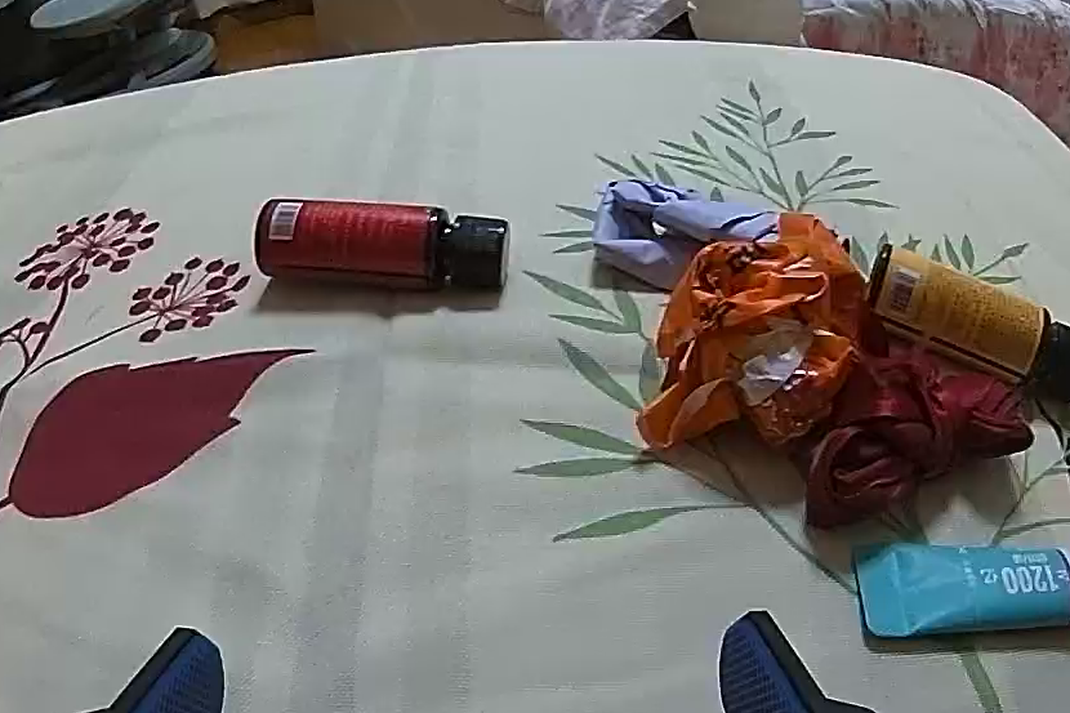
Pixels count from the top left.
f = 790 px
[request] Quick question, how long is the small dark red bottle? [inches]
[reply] 2.8 in
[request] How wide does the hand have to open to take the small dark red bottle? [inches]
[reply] 0.9 in
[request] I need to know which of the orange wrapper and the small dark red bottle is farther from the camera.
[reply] the small dark red bottle
